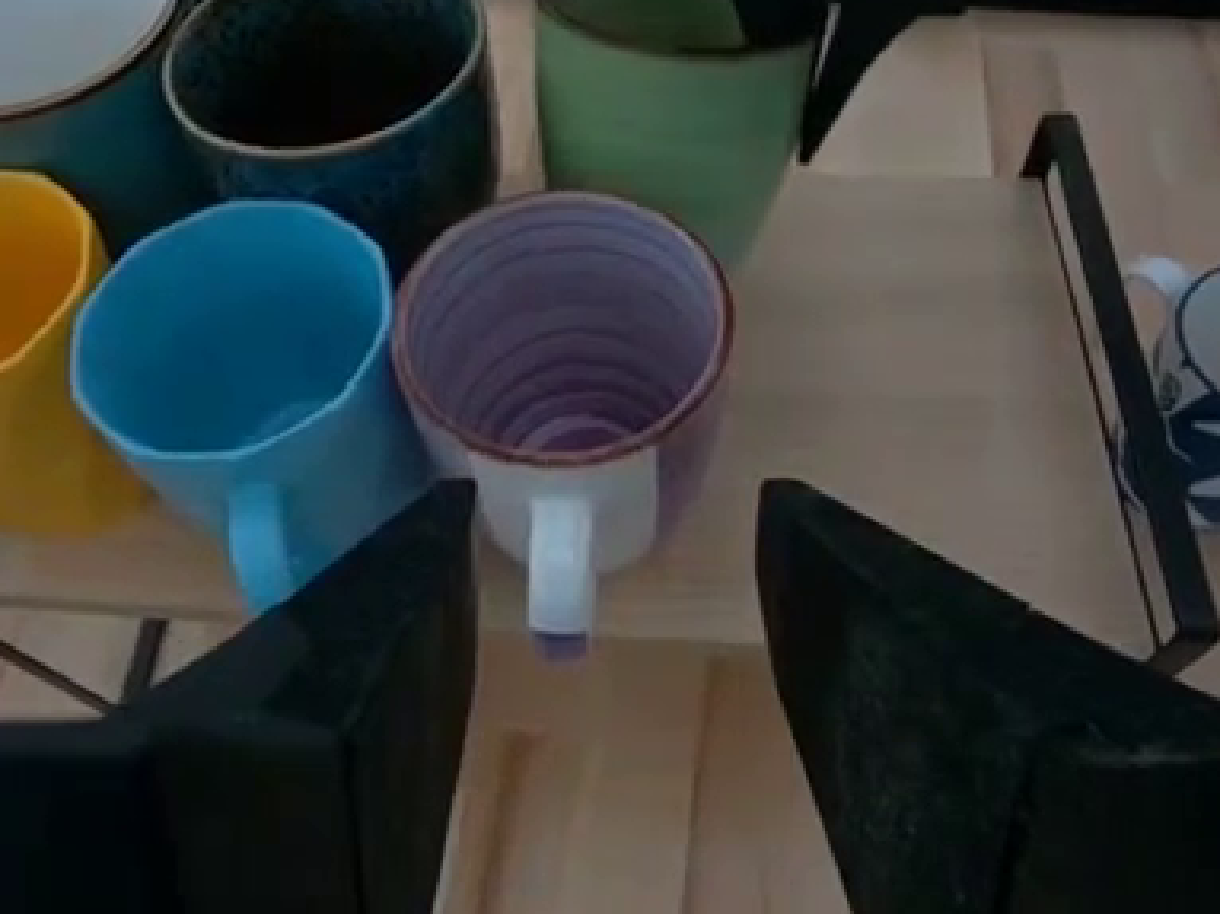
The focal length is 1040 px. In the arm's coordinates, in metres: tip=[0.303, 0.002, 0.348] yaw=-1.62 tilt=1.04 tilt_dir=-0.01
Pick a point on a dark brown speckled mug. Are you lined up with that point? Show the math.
Dark brown speckled mug: pixel (326, 78)
Going straight down, the gripper lands: below the picture
Gap right in the picture: about -0.092 m
Gap up in the picture: about 0.245 m
Picture right, in the arm's axes = (cos(yaw), sin(yaw)) = (cos(-1.62), sin(-1.62)) = (-0.049, -0.999)
Picture up, in the arm's axes = (-sin(yaw), cos(yaw)) = (0.999, -0.049)
Move = gap right * picture right + gap up * picture up = -0.092 * (-0.049, -0.999) + 0.245 * (0.999, -0.049) = (0.249, 0.080) m
Target = tip + move = (0.303, 0.002) + (0.249, 0.080) = (0.552, 0.082) m
Length of the move = sqrt(0.249^2 + 0.080^2) = 0.262 m
Lined up (within 0.02 m)? 0.262 >= 0.02, so no
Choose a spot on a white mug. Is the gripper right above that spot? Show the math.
White mug: pixel (36, 46)
Going straight down, the gripper lands: below the picture
Gap right in the picture: about -0.172 m
Gap up in the picture: about 0.220 m
Picture right, in the arm's axes = (cos(yaw), sin(yaw)) = (cos(-1.62), sin(-1.62)) = (-0.049, -0.999)
Picture up, in the arm's axes = (-sin(yaw), cos(yaw)) = (0.999, -0.049)
Move = gap right * picture right + gap up * picture up = -0.172 * (-0.049, -0.999) + 0.220 * (0.999, -0.049) = (0.228, 0.161) m
Target = tip + move = (0.303, 0.002) + (0.228, 0.161) = (0.531, 0.163) m
Length of the move = sqrt(0.228^2 + 0.161^2) = 0.279 m
Lined up (within 0.02 m)? 0.279 >= 0.02, so no
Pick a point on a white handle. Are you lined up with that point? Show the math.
White handle: pixel (562, 565)
Going straight down, the gripper lands: below the picture
Gap right in the picture: about -0.015 m
Gap up in the picture: about 0.062 m
Picture right, in the arm's axes = (cos(yaw), sin(yaw)) = (cos(-1.62), sin(-1.62)) = (-0.049, -0.999)
Picture up, in the arm's axes = (-sin(yaw), cos(yaw)) = (0.999, -0.049)
Move = gap right * picture right + gap up * picture up = -0.015 * (-0.049, -0.999) + 0.062 * (0.999, -0.049) = (0.063, 0.012) m
Target = tip + move = (0.303, 0.002) + (0.063, 0.012) = (0.366, 0.014) m
Length of the move = sqrt(0.063^2 + 0.012^2) = 0.064 m
Lined up (within 0.02 m)? 0.064 >= 0.02, so no
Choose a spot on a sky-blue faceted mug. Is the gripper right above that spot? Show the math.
Sky-blue faceted mug: pixel (234, 380)
Going straight down, the gripper lands: below the picture
Gap right in the picture: about -0.119 m
Gap up in the picture: about 0.148 m
Picture right, in the arm's axes = (cos(yaw), sin(yaw)) = (cos(-1.62), sin(-1.62)) = (-0.049, -0.999)
Picture up, in the arm's axes = (-sin(yaw), cos(yaw)) = (0.999, -0.049)
Move = gap right * picture right + gap up * picture up = -0.119 * (-0.049, -0.999) + 0.148 * (0.999, -0.049) = (0.154, 0.112) m
Target = tip + move = (0.303, 0.002) + (0.154, 0.112) = (0.457, 0.114) m
Length of the move = sqrt(0.154^2 + 0.112^2) = 0.190 m
Lined up (within 0.02 m)? 0.190 >= 0.02, so no
